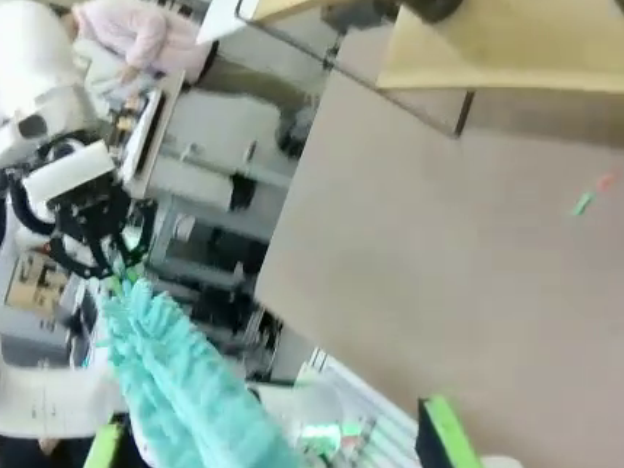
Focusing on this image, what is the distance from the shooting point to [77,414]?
27.92 inches

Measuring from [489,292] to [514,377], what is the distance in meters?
0.110

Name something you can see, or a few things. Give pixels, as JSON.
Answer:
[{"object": "duster", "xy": [200, 433]}]

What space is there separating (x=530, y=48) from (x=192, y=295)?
2.300 metres

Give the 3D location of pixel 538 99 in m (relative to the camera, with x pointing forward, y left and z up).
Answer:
(0.614, -0.293, 0.173)

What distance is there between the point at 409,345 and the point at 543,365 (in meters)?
0.209

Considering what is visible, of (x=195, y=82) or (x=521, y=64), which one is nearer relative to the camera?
(x=521, y=64)

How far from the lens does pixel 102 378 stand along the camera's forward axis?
0.748 metres

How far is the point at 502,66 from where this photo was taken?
1.529 feet

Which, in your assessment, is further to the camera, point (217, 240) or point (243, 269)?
point (217, 240)

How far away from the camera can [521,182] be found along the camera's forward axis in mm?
610

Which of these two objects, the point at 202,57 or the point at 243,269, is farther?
the point at 243,269

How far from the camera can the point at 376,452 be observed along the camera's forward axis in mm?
860

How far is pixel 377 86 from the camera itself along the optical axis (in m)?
0.631

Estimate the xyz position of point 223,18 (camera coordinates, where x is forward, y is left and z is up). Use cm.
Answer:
(184.2, 32.0, 82.0)

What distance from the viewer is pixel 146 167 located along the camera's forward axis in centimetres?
202.6

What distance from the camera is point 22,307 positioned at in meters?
2.702

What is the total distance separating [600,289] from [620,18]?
27.1 centimetres
